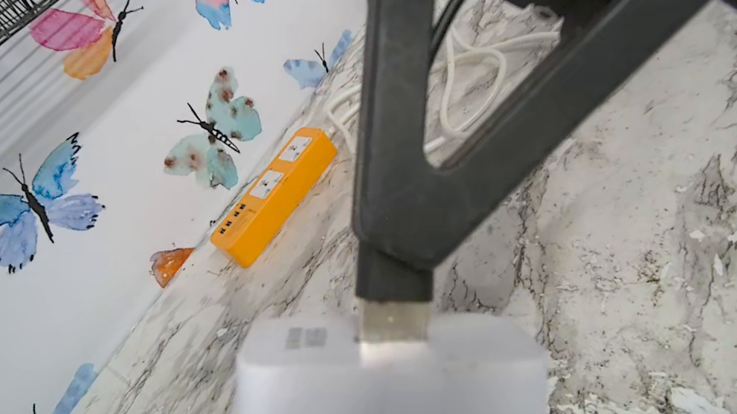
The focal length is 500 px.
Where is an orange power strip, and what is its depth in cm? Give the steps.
Location: (244, 235)
Edge pixels: (228, 253), (325, 134)
Size in pixels = sqrt((325 - 228)^2 + (253 - 134)^2) = 154 px
Physical size: about 15.5 cm
Distance from the camera = focal length * physical size / size in pixels = 500 * 15.5 / 154 = 50.3 cm
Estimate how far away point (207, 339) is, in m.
0.453
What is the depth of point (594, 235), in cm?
32.7
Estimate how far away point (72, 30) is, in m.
0.523
